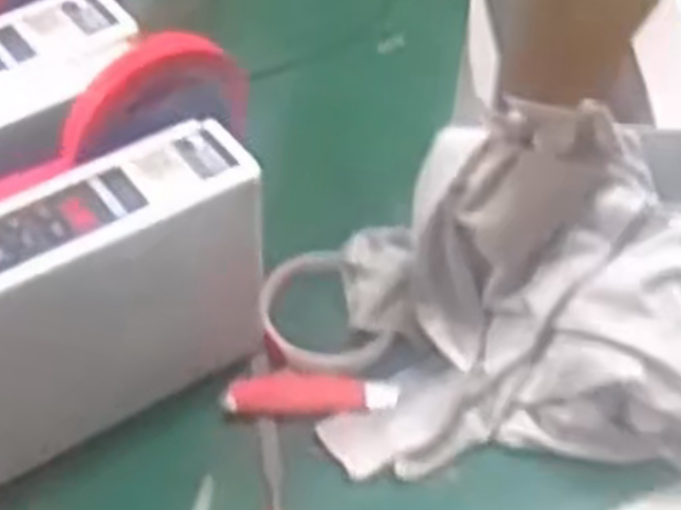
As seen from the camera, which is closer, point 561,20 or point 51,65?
point 51,65

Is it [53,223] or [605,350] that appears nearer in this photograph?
[53,223]

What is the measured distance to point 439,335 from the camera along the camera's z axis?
68.9cm

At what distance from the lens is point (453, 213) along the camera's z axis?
654 millimetres

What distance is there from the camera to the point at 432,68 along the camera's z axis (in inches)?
33.93

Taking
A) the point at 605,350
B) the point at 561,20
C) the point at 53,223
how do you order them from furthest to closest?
the point at 561,20 > the point at 605,350 > the point at 53,223

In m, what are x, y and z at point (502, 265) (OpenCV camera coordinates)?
(0.088, 0.006, 0.668)

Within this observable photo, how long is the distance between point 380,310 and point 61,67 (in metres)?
0.227

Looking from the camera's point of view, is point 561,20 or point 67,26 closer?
point 67,26

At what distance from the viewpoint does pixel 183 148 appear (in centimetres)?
61.8

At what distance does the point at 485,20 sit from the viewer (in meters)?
0.751

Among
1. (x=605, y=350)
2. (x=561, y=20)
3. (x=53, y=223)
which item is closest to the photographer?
(x=53, y=223)

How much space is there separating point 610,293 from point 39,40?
34.4 cm

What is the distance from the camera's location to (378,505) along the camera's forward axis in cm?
65.0

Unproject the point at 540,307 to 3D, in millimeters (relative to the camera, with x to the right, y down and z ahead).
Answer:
(109, 29, 670)

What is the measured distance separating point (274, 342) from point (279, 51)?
278 mm

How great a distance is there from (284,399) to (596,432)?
17.0cm

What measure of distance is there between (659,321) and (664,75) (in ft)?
0.548

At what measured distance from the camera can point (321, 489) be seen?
0.652 metres

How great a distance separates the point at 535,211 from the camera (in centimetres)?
65.8

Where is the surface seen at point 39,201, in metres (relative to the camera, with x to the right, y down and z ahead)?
(-0.148, -0.027, 0.588)

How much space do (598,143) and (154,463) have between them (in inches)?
11.60

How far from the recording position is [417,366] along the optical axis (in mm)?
696
